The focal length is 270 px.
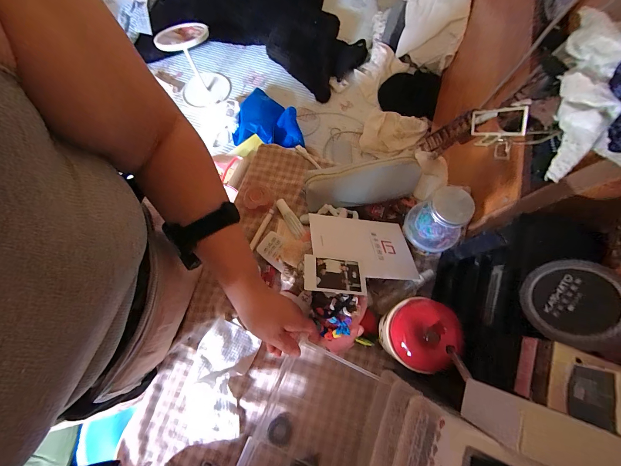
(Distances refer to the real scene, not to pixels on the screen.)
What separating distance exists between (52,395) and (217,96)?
1063 millimetres

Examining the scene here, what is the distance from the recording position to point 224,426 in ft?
1.309

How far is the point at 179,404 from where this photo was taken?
0.413 m

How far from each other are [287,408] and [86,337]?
0.309m

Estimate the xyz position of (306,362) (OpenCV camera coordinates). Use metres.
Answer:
(-0.006, 0.203, 0.429)

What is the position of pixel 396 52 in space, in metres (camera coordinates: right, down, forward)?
(0.323, -0.673, 1.021)

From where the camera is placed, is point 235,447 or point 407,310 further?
point 235,447

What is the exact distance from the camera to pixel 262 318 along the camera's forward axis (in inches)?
12.81

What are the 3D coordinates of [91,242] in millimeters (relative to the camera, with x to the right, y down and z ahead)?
(-152, 7, 189)

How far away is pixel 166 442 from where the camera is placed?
0.399 meters

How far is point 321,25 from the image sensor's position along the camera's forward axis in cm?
104.4

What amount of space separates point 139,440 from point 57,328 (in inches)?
13.14

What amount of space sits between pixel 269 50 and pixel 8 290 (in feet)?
3.807

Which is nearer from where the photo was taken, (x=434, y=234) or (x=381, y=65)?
(x=434, y=234)

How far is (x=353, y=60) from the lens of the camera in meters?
1.093

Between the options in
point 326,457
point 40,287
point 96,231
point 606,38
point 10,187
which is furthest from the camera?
point 326,457

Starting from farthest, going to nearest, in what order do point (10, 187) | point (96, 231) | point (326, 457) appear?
point (326, 457) → point (96, 231) → point (10, 187)

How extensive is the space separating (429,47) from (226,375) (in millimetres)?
1138

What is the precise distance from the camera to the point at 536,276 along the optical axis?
241 mm

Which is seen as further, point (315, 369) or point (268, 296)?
point (315, 369)

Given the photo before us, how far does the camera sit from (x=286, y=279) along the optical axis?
1.421 ft

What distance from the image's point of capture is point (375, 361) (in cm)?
42.5
